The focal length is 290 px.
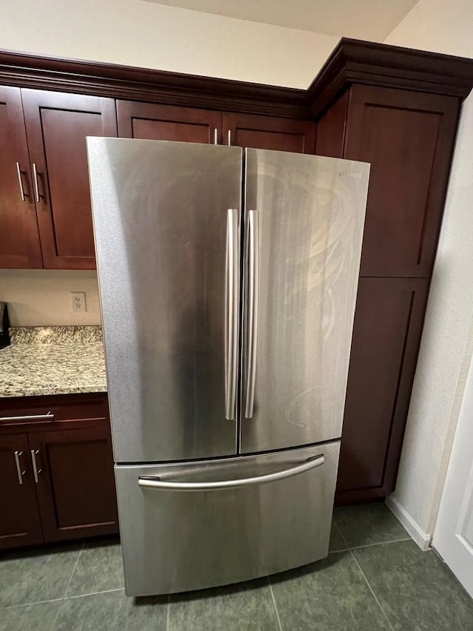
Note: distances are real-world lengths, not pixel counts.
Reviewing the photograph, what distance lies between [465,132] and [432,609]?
2.12m

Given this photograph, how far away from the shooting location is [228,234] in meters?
0.96

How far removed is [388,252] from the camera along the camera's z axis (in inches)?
54.7

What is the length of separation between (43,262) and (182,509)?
1320 millimetres

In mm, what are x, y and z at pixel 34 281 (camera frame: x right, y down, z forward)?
(-1216, -205, 1757)

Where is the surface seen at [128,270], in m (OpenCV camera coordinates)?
(-0.35, -0.15, 0.95)

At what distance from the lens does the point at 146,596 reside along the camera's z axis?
4.36 ft

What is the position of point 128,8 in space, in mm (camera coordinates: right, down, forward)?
(-561, -1600, 1523)

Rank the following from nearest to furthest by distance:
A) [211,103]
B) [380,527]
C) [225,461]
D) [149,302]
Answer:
[149,302] < [225,461] < [211,103] < [380,527]

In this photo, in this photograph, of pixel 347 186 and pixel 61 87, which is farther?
pixel 61 87

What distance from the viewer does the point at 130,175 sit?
89 cm

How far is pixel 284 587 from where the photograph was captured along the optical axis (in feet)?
4.51

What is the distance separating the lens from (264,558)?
133cm

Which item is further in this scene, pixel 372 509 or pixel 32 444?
pixel 372 509

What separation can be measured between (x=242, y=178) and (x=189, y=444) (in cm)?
98

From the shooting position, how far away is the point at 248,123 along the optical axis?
1.48 meters

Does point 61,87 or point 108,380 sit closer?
point 108,380

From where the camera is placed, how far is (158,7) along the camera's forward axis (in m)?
1.54

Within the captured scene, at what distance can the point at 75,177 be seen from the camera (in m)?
1.40

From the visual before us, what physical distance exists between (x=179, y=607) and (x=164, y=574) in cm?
20

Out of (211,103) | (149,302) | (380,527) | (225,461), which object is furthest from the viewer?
(380,527)

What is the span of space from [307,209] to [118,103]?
41.9 inches

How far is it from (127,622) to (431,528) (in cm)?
155
